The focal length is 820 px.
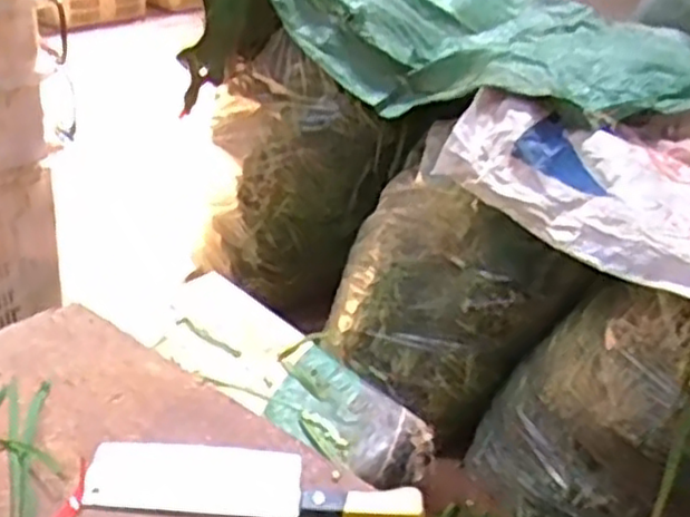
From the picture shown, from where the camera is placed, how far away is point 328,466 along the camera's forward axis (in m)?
0.69

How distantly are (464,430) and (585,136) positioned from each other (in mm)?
498

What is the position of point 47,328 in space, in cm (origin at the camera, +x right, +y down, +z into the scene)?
(-30.2, 7.1, 82.2)

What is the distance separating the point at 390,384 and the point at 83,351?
501 millimetres

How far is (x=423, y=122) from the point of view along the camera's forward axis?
1.18m

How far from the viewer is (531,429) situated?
104.1 cm

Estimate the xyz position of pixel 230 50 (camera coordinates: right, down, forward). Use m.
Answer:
(-0.177, -0.321, 1.263)

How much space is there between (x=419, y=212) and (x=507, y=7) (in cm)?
47.6

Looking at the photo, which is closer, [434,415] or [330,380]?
[330,380]

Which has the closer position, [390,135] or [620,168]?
[620,168]

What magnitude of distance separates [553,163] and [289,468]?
440mm

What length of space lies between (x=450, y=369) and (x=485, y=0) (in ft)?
2.05

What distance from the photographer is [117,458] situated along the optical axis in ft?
2.22

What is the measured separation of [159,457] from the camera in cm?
68.3

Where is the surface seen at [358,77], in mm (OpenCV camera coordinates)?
(19, -255, 1155)

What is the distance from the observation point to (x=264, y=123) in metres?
1.29

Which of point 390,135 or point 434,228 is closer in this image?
point 434,228

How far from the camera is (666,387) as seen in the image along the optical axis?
82.2cm

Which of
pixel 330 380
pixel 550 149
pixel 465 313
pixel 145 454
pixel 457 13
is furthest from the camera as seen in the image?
pixel 457 13

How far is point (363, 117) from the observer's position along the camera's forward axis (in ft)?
3.97

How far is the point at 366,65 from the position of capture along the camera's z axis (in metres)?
1.16

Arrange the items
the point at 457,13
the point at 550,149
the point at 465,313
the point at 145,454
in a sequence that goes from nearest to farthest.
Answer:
the point at 145,454
the point at 550,149
the point at 465,313
the point at 457,13

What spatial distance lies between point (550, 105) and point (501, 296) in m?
0.24
